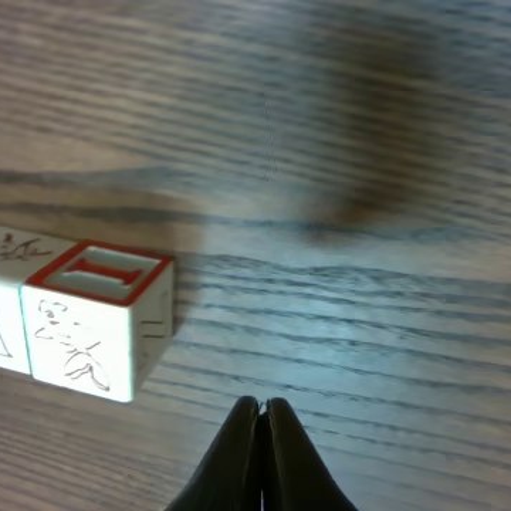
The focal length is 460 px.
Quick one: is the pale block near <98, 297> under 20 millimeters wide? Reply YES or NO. NO
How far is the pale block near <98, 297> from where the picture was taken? ~0.113 meters
